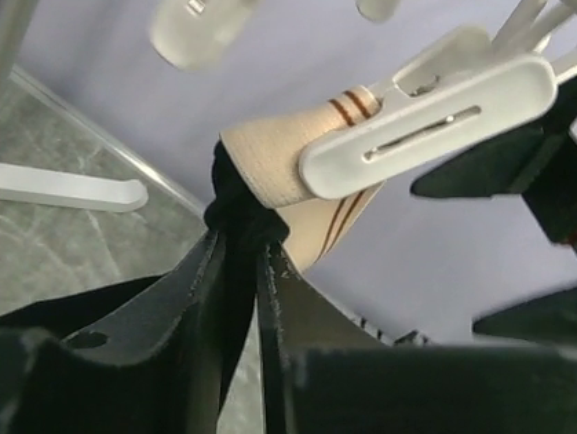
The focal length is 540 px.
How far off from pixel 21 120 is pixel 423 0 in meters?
0.440

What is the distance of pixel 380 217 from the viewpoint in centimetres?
67.3

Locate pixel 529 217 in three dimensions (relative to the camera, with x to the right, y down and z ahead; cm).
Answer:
(27.9, -0.1, 63.6)

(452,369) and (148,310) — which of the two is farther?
(148,310)

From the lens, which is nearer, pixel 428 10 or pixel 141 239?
pixel 428 10

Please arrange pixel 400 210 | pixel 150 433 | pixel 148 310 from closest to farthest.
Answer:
pixel 150 433 → pixel 148 310 → pixel 400 210

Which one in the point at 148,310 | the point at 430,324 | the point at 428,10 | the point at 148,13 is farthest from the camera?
the point at 430,324

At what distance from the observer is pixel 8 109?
1.856 ft

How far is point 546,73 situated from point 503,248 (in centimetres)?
58.6

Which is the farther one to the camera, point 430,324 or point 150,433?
point 430,324

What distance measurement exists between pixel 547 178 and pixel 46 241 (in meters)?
0.428

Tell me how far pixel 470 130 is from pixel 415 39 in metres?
0.452

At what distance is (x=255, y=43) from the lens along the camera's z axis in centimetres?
57.3

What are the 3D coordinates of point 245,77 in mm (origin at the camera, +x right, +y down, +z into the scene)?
(-48, -157, 597)

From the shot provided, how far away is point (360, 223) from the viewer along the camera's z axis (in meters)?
0.686

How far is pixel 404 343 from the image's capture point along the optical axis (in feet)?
2.560

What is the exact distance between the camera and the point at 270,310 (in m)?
0.090

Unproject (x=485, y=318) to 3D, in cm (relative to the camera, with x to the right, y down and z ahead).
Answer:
(8.6, 4.4, 24.2)

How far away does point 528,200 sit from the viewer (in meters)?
0.324

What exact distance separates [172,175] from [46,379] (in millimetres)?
670

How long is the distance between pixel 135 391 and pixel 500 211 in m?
0.642

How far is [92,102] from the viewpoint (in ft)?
2.149

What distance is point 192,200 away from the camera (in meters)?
0.663
